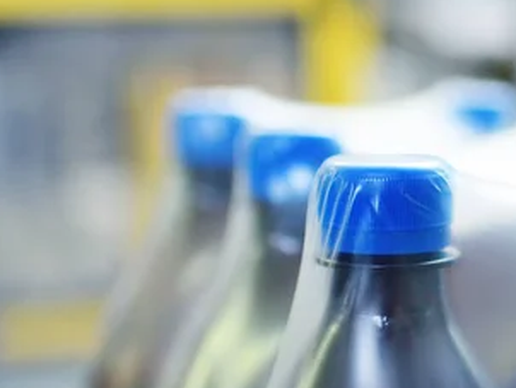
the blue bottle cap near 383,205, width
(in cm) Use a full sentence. The estimated width of the blue bottle cap near 383,205 is 2.9 centimetres.
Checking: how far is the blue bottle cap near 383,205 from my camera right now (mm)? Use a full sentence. The blue bottle cap near 383,205 appears at a camera distance of 388 millimetres.
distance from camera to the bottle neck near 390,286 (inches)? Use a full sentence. The depth of the bottle neck near 390,286 is 15.6 inches.
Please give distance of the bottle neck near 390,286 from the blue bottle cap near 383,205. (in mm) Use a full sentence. The Euclidean distance from the bottle neck near 390,286 to the blue bottle cap near 383,205 measures 19 millimetres.
